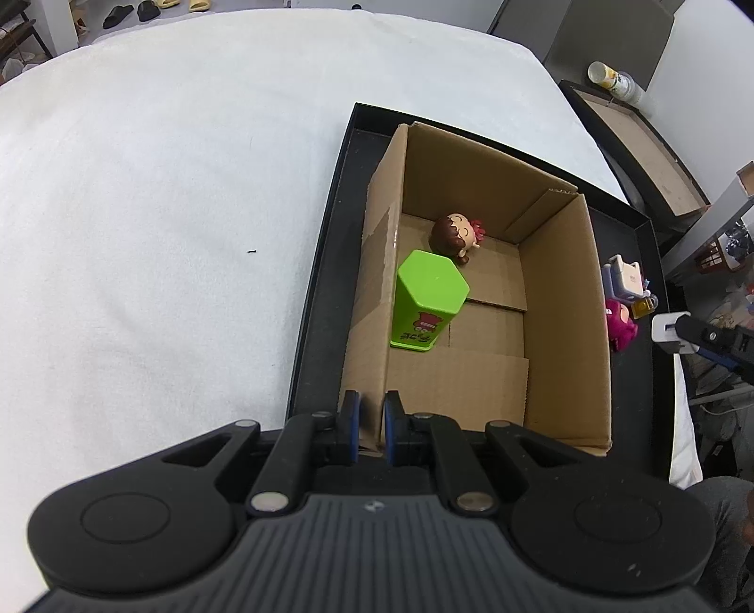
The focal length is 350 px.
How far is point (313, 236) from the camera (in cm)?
28.1
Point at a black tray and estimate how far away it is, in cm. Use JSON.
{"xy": [320, 263], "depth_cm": 27.2}
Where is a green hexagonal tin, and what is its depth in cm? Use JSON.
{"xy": [426, 302], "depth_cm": 21.2}
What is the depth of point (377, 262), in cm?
18.8
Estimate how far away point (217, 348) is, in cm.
23.6
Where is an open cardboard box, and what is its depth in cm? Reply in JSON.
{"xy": [560, 302], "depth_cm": 24.9}
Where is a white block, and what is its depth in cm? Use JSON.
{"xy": [668, 332], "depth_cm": 20.2}
